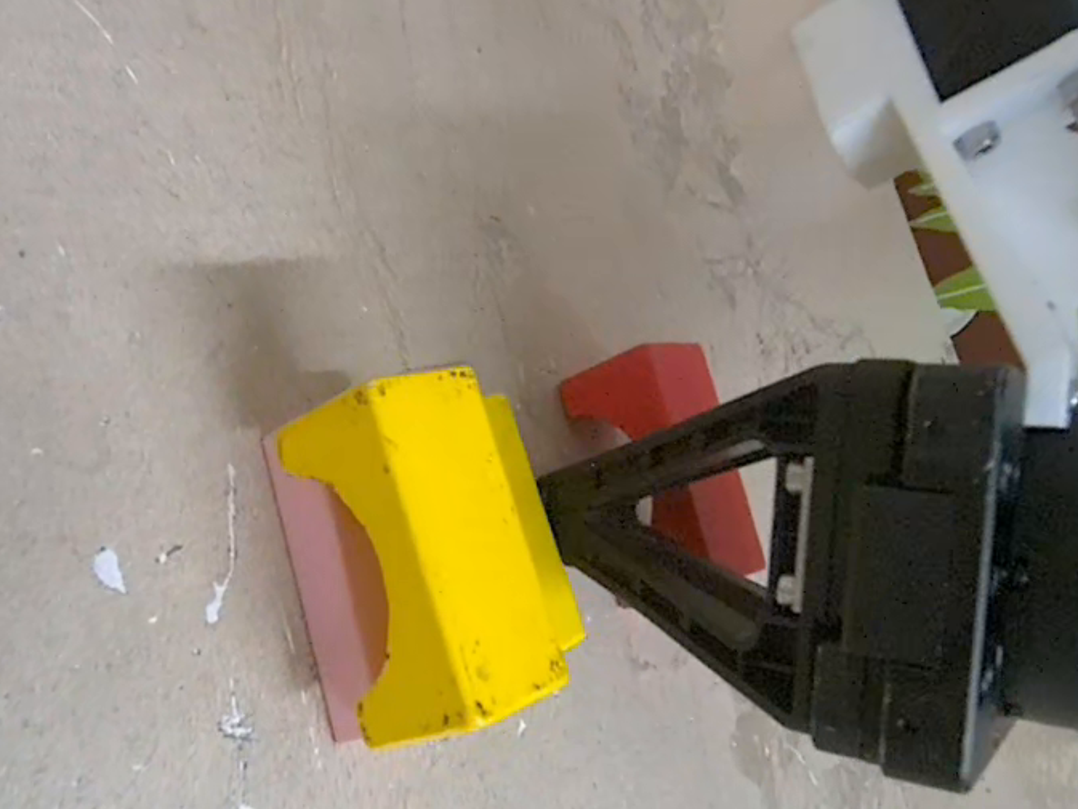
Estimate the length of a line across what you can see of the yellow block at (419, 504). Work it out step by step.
Actual span ≈ 5.7 cm
Endpoints: (383, 381), (486, 724)
Span in the image = √((486 - 383)² + (724 - 381)²) = 358 px
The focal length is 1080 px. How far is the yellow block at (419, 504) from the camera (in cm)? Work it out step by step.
Depth = focal length × actual span / span in the image = 1080 × 5.7 / 358 = 17.2 cm
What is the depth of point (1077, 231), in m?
0.216
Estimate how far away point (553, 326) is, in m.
0.301
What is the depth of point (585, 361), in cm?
30.8
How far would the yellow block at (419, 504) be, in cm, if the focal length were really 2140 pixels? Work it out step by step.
Depth = focal length × actual span / span in the image = 2140 × 5.7 / 358 = 34.1 cm
